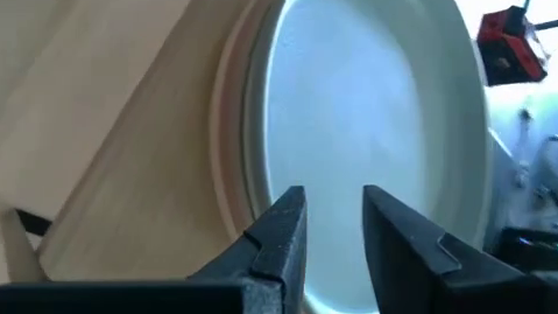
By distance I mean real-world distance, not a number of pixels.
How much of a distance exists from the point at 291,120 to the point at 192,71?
0.045 m

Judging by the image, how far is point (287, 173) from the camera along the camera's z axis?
0.156 m

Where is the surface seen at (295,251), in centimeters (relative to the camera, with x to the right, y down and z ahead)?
(0.3, 1.8, 7.2)

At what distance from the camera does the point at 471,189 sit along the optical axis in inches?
8.65

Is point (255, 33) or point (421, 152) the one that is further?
point (421, 152)

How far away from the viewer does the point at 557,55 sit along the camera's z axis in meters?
2.920

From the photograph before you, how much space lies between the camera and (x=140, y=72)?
0.286 metres

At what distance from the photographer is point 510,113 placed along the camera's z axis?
257.9 centimetres

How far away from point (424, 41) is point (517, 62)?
2.375m

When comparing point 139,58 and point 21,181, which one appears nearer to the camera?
point 21,181

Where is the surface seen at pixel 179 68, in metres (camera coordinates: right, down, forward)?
(-0.039, -0.035, 0.151)

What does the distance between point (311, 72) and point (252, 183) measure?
65mm

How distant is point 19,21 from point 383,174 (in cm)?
24.1

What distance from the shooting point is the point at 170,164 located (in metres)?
0.149

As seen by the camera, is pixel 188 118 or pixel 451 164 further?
pixel 451 164

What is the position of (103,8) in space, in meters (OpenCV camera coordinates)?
(-0.124, -0.105, 0.269)

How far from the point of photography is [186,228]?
0.153 m

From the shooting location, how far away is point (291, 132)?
0.521 feet

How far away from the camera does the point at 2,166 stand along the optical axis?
0.241 m

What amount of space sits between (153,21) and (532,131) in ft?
10.765

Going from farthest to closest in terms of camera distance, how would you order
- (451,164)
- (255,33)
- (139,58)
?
(139,58)
(451,164)
(255,33)

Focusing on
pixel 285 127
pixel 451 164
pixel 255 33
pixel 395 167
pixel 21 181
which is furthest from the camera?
pixel 21 181
